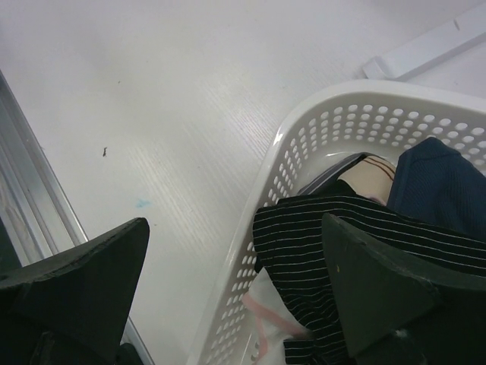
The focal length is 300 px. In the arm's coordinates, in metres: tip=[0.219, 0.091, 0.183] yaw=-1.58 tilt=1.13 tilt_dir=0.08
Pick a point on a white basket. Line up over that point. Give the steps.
White basket: at (382, 118)
Where the gripper would land: (253, 233)
Gap right in the image ~ 0.105 m
Gap up in the image ~ 0.097 m
Image right, in the arm's axes = (cos(yaw), sin(yaw)) = (cos(-1.58), sin(-1.58)) = (-0.009, -1.000)
Image up, in the arm's axes = (-sin(yaw), cos(yaw)) = (1.000, -0.009)
Move = gap right * image right + gap up * image up = 0.105 * (-0.009, -1.000) + 0.097 * (1.000, -0.009) = (0.096, -0.106) m
Goal = tip + move = (0.219, 0.091) + (0.096, -0.106) = (0.315, -0.015) m
Length of the move = sqrt(0.096**2 + (-0.106)**2) = 0.143 m
Already lined up (within 0.02 m)? 0.143 >= 0.02, so no
